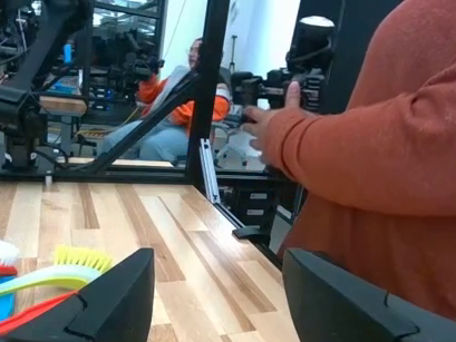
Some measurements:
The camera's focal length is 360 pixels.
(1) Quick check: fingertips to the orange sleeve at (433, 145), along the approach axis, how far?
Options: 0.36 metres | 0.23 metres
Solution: 0.23 metres
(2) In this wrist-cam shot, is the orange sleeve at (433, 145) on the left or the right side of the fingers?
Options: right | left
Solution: right
